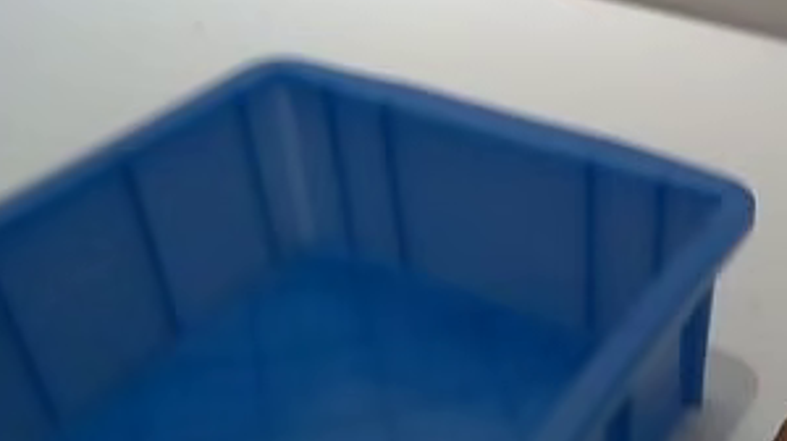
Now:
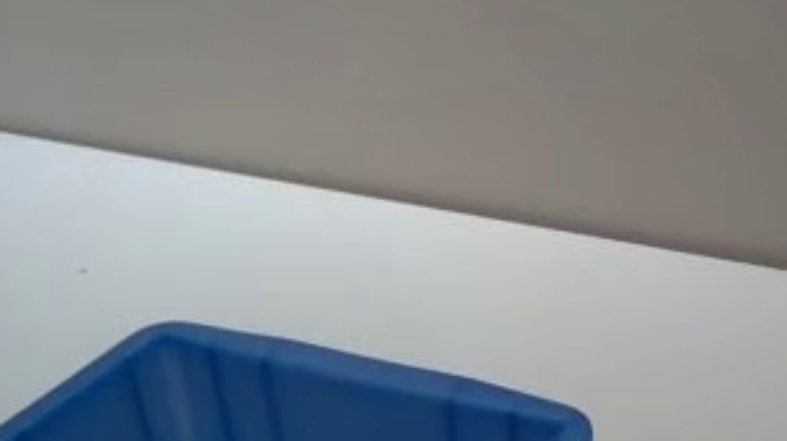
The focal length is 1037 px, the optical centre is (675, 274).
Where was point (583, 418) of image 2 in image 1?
[746, 193]
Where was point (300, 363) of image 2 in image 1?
[424, 113]
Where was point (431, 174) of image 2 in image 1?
out of view
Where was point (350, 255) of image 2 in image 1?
[478, 31]
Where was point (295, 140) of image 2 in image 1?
out of view
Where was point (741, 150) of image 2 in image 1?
out of view
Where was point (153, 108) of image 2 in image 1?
out of view
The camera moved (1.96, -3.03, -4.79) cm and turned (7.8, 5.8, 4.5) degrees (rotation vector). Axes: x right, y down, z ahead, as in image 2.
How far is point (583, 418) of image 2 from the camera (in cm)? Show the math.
Same point in image 1: (746, 193)
Lens distortion: small
With the camera's turn undone = (746, 193) rotated by (-7.8, -5.8, -4.5) degrees = (640, 333)
Disparity in y = 333 − 418 = -85 px
Pixels from centre = 333 − 274 = 59 px
Depth = (focal length × move down − pixels from centre × move ahead) / disparity = (1037 × (-3.03) − 59 × (-4.79)) / (-85) = (-3142.11 − (-282.61)) / (-85) = -2859.5 / (-85) = 33.6 cm
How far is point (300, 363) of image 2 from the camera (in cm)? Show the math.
Same point in image 1: (424, 113)
Lens distortion: small
With the camera's turn undone = (424, 113) rotated by (-7.8, -5.8, -4.5) degrees = (306, 277)
Disparity in y = 277 − 363 = -86 px
Pixels from centre = 277 − 274 = 3 px
Depth = (focal length × move down − pixels from centre × move ahead) / disparity = (1037 × (-3.03) − 3 × (-4.79)) / (-86) = (-3142.11 − (-14.37)) / (-86) = -3127.74 / (-86) = 36.4 cm
